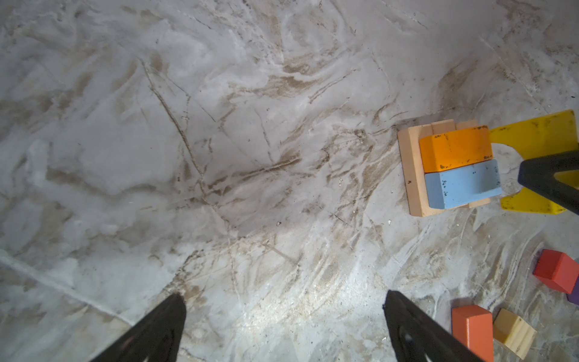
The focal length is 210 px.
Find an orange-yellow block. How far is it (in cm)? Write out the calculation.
Position in the image: (457, 148)
Endpoints: (452, 131), (459, 166)
Size in the image = √((459 − 452)² + (166 − 131)²) = 36 px
Real size ≈ 2.8 cm
Depth = focal length × real size / size in the image = 210 × 2.8 / 36 = 16.3 cm
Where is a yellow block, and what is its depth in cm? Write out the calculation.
Position in the image: (513, 332)
Endpoints: (504, 345), (523, 320)
Size in the image = √((523 − 504)² + (345 − 320)²) = 31 px
Real size ≈ 3.0 cm
Depth = focal length × real size / size in the image = 210 × 3.0 / 31 = 20.3 cm
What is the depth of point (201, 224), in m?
0.161
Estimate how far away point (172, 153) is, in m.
0.158
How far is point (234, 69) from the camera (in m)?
0.167
